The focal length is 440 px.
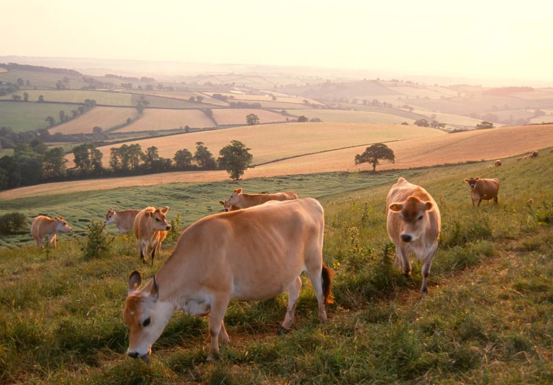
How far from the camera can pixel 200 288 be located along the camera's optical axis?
614cm

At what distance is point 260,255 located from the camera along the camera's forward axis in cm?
650

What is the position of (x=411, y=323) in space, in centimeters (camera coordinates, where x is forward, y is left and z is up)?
(615, -187, -181)

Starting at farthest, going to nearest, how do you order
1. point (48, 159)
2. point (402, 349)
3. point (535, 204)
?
point (48, 159) > point (535, 204) > point (402, 349)

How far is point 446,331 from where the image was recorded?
5770 millimetres

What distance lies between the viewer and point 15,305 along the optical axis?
8.78m

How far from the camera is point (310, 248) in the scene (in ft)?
24.3

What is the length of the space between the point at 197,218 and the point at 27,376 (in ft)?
99.3

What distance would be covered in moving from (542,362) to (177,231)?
14.1m

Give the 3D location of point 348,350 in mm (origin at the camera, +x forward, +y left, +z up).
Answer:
(5626, -911, -1993)

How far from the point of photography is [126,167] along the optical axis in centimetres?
7061

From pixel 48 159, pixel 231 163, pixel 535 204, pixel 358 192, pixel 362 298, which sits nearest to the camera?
pixel 362 298

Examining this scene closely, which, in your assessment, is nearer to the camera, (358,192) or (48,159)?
(358,192)

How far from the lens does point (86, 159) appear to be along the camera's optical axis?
229ft

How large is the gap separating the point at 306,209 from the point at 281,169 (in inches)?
2189

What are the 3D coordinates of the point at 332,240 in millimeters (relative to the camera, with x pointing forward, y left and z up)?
(12758, -1608, -1379)

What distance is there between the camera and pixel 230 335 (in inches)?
276

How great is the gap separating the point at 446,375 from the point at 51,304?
6992 millimetres

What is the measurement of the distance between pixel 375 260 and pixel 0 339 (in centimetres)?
653

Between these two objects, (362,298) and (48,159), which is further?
(48,159)

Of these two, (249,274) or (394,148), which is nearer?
(249,274)

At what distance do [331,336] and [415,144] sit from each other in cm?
7340

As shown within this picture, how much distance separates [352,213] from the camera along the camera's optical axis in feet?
67.7
